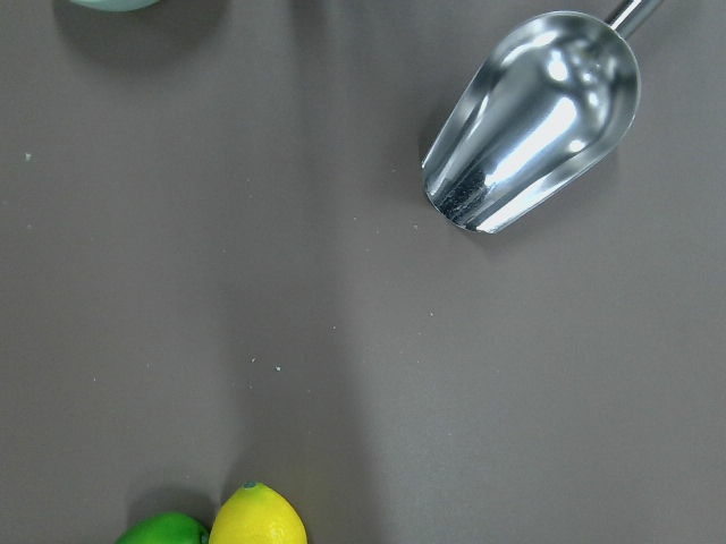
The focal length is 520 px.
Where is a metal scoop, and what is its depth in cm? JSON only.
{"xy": [548, 107], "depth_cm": 34.3}
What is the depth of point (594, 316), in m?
0.367
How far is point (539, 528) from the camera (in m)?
0.374
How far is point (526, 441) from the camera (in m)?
0.373
